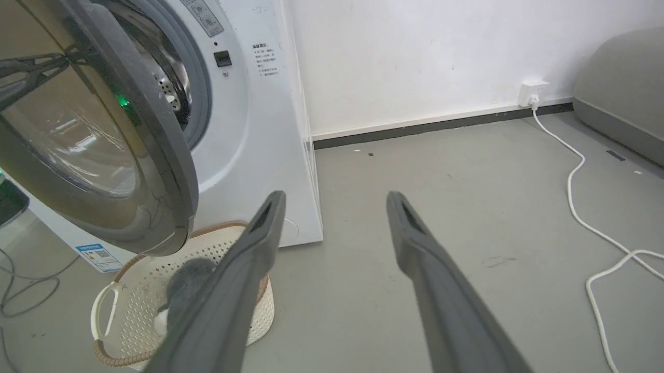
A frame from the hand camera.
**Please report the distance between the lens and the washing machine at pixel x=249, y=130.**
45.5 cm from the camera.

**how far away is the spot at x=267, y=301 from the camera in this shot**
Its depth is about 48.5 cm.

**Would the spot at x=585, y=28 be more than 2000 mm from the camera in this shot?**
No

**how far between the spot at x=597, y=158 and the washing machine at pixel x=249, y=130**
roughly 109.7 cm

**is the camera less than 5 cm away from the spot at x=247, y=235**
No

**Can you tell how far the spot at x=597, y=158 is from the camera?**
81.3 cm.

